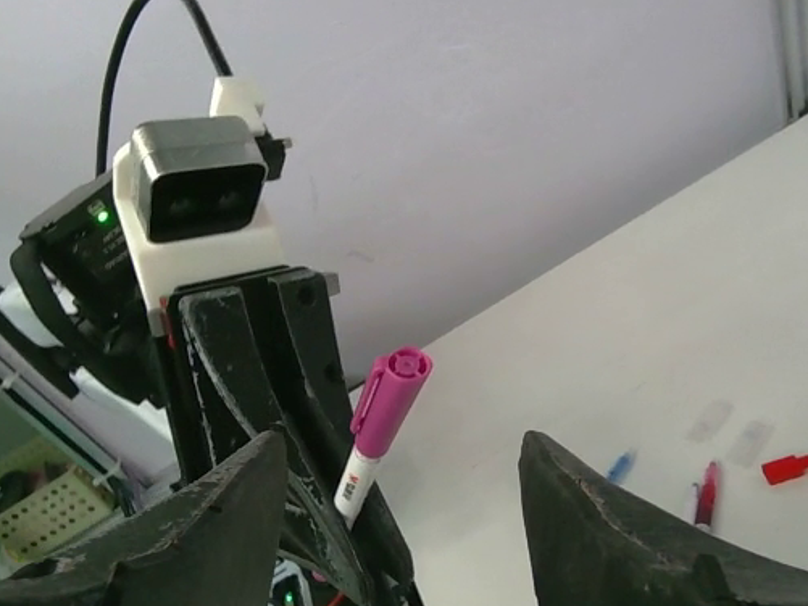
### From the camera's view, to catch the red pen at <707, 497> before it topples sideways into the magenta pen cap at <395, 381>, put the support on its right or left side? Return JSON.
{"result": "left"}

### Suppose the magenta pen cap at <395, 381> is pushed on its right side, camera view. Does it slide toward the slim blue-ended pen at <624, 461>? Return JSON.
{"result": "no"}

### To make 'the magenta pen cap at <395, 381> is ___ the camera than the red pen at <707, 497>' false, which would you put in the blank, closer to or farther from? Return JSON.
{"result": "farther from"}

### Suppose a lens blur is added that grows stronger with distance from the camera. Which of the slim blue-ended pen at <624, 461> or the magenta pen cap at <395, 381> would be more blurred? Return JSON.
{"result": "the slim blue-ended pen"}

